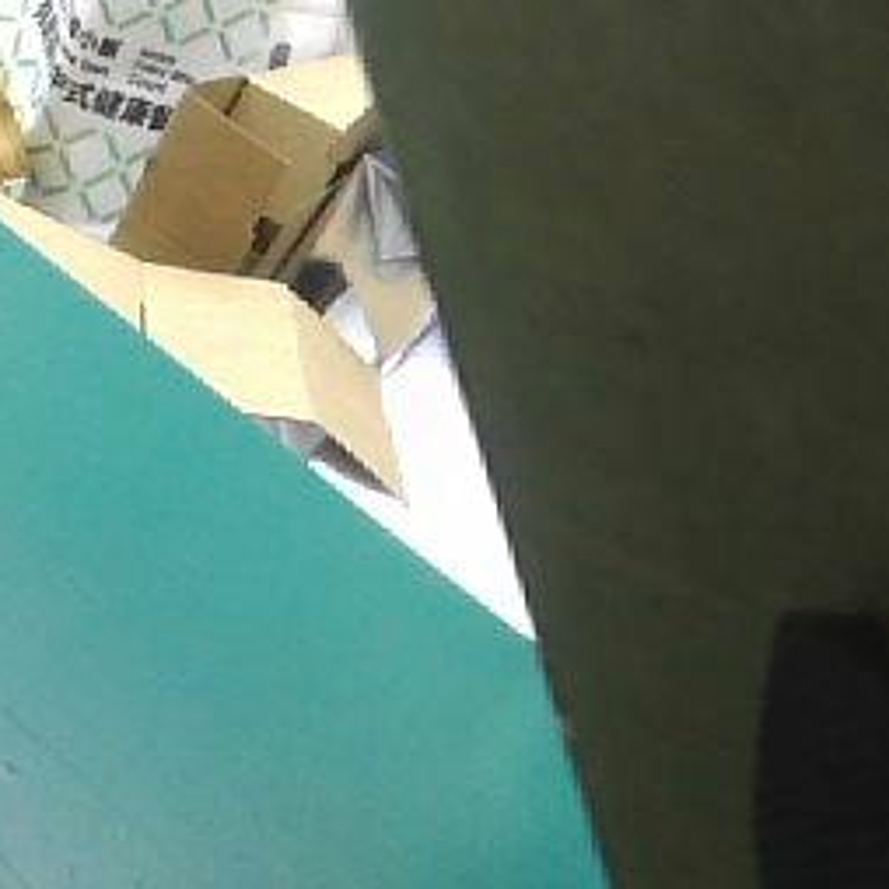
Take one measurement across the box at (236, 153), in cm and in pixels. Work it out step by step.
Real size ≈ 13.2 cm
Edge pixels: (176, 120), (323, 201)
Size in pixels = √((323 − 176)² + (201 − 120)²) = 168 px
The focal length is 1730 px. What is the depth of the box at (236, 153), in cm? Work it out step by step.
Depth = focal length × real size / size in pixels = 1730 × 13.2 / 168 = 135.9 cm
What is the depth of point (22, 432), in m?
0.734
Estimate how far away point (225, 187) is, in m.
1.342
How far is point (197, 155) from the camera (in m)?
1.352
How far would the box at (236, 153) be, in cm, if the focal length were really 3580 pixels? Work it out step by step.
Depth = focal length × real size / size in pixels = 3580 × 13.2 / 168 = 281.3 cm
